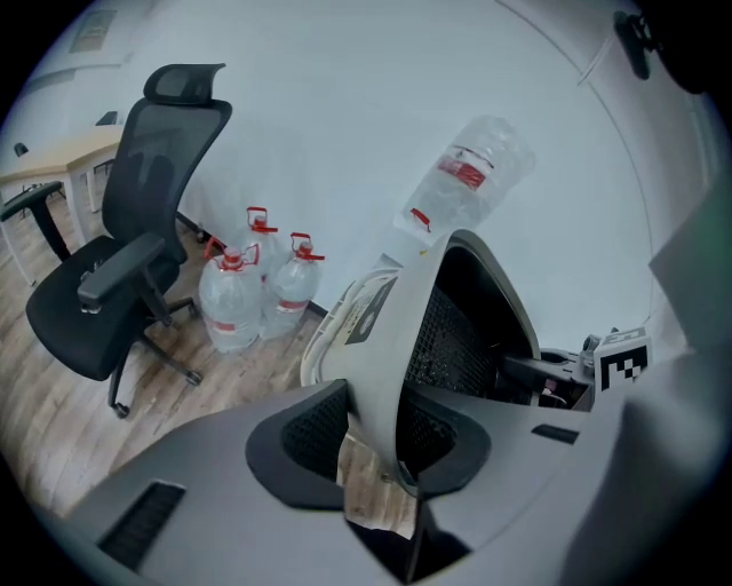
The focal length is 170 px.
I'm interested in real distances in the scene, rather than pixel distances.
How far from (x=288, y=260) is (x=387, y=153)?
0.647m

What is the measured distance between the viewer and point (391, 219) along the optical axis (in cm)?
75.8

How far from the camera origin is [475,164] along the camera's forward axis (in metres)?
0.391

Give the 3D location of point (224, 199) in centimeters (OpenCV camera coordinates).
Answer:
(-88.9, -59.8, 83.8)

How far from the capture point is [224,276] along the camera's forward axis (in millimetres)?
500

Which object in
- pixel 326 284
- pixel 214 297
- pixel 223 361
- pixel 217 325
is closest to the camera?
pixel 214 297

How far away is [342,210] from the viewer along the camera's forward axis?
0.777 metres

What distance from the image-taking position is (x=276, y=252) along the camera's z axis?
79.5cm

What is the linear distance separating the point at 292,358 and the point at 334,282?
0.501m

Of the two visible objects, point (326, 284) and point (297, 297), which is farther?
point (326, 284)

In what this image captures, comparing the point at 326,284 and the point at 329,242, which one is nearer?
the point at 329,242

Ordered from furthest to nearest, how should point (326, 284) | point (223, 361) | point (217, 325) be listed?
point (326, 284) → point (223, 361) → point (217, 325)

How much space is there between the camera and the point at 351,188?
2.348ft

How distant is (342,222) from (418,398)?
2.791ft

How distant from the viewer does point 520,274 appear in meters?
0.755

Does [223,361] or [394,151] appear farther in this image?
[223,361]

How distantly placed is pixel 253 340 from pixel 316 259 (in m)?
0.554

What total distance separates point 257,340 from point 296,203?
2.502ft

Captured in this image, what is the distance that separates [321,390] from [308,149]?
94.6 cm

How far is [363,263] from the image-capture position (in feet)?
2.974

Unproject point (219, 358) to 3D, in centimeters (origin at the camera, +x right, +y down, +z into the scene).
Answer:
(-70.7, 31.7, 66.2)

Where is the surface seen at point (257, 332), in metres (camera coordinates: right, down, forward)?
(-0.577, 0.211, 0.836)

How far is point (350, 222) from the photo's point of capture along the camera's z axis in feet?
2.632
